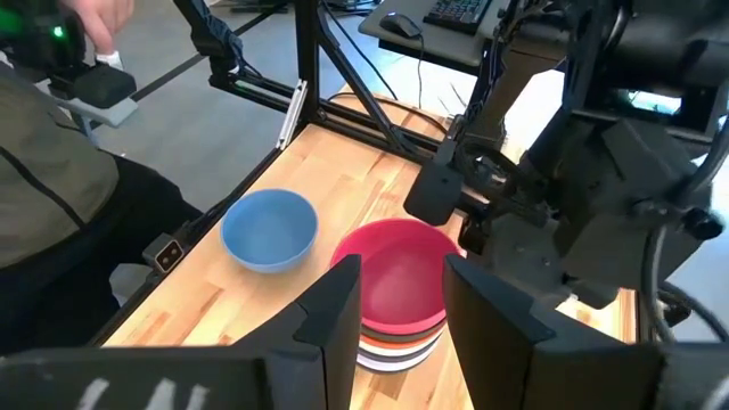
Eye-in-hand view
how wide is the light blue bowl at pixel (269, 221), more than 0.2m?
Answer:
No
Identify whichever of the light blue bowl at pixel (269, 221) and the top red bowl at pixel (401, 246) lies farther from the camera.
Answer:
The light blue bowl
